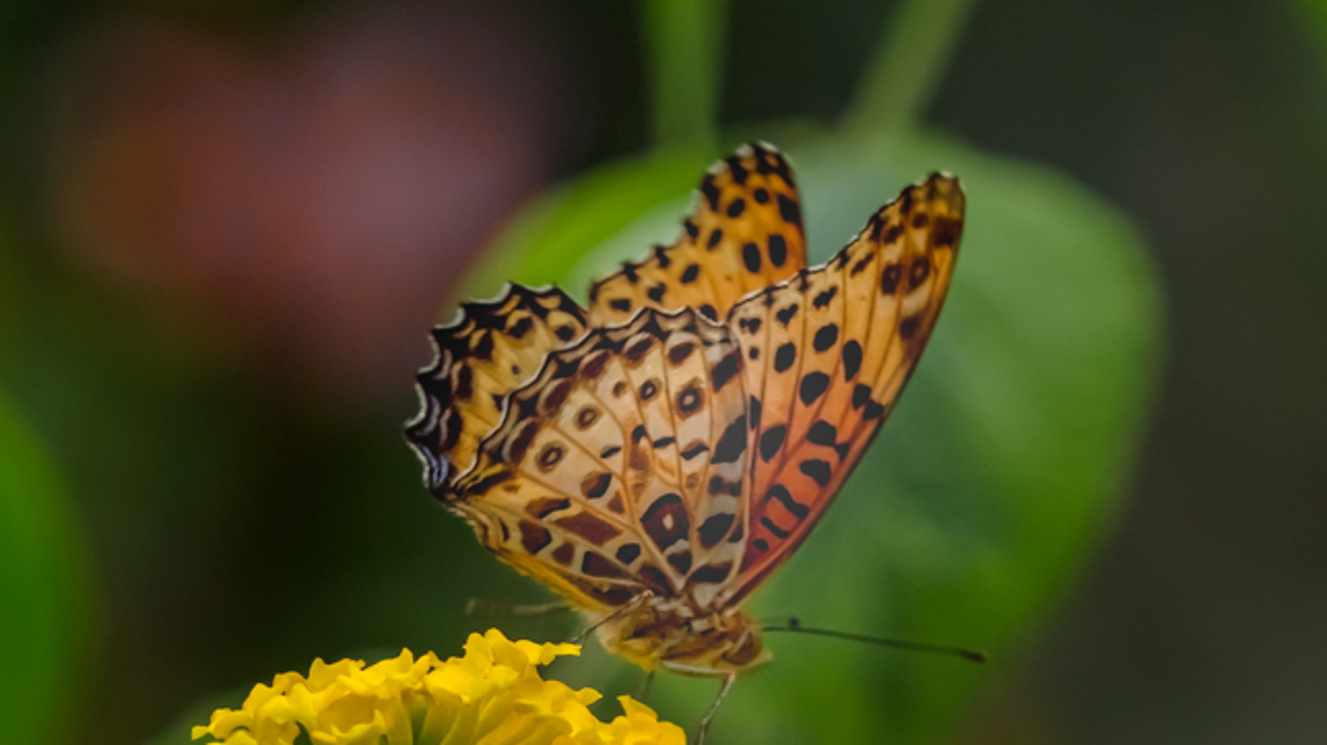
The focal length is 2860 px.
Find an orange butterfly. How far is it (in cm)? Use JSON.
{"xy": [686, 409], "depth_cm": 20.1}
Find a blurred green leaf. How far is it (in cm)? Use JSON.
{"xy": [942, 455], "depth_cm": 21.1}
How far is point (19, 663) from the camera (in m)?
0.241
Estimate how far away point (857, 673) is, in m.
0.204
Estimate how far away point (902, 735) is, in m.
0.204
